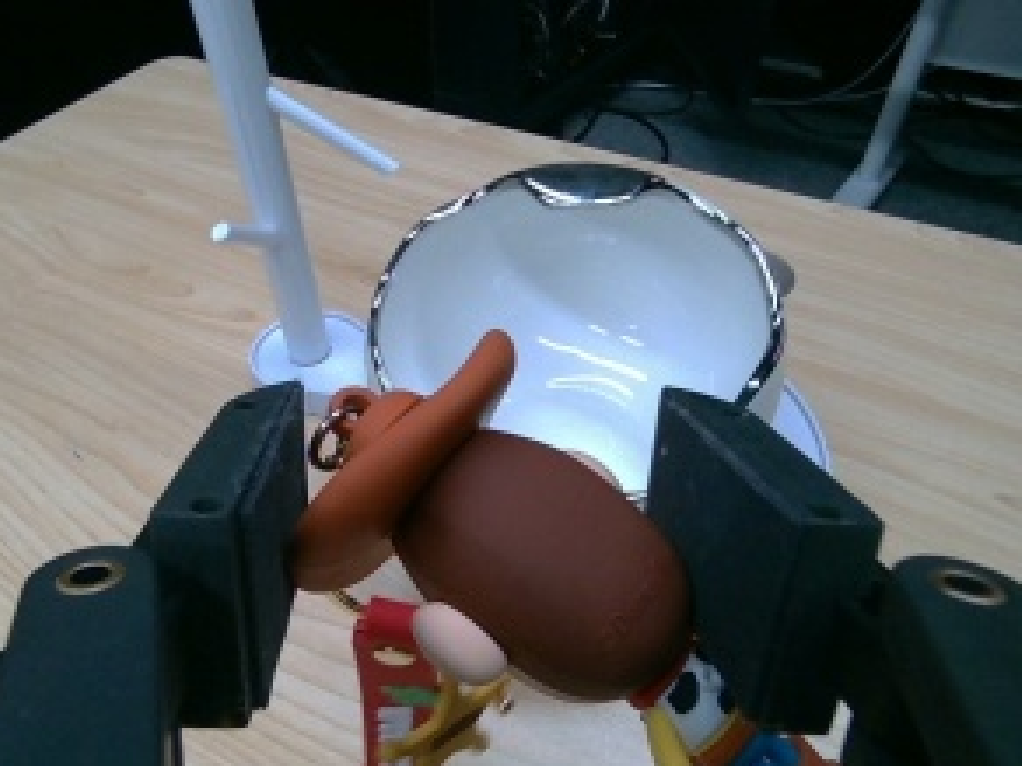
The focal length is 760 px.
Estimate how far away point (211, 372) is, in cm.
38.1
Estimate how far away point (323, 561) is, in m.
0.083
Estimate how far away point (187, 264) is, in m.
0.449
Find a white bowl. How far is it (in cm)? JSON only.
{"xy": [582, 257], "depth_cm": 29.6}
